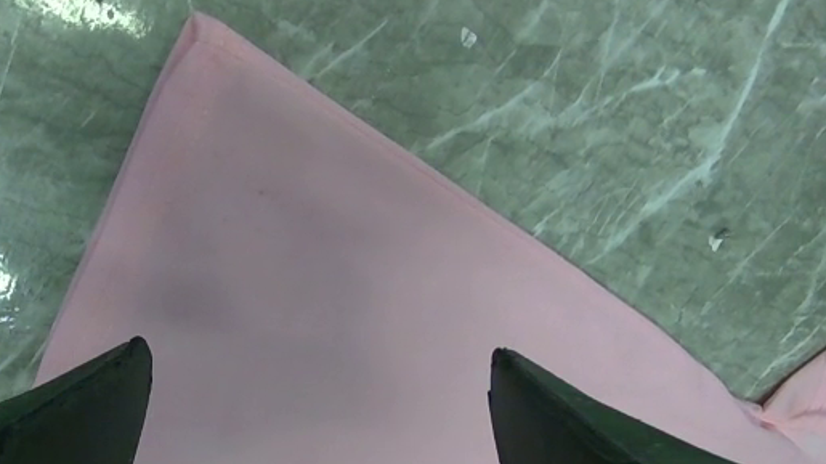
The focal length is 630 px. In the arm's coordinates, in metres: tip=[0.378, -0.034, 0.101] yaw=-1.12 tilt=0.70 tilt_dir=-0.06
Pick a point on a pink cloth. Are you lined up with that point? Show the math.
Pink cloth: at (321, 296)
Going straight down, the gripper lands at: (234, 270)
Offset right in the image ≈ 0.034 m
Offset up in the image ≈ -0.013 m
Image right, in the arm's axes = (cos(yaw), sin(yaw)) = (cos(-1.12), sin(-1.12)) = (0.436, -0.900)
Image up, in the arm's axes = (-sin(yaw), cos(yaw)) = (0.900, 0.436)
Move = offset right · image right + offset up · image up = 0.034 · (0.436, -0.900) + (-0.013) · (0.900, 0.436) = (0.003, -0.036) m
Goal = tip + move = (0.378, -0.034) + (0.003, -0.036) = (0.381, -0.070) m
Distance to move = √(0.003² + (-0.036)²) = 0.036 m
Lined up (within 0.02 m)? 0.036 ≥ 0.02, so no
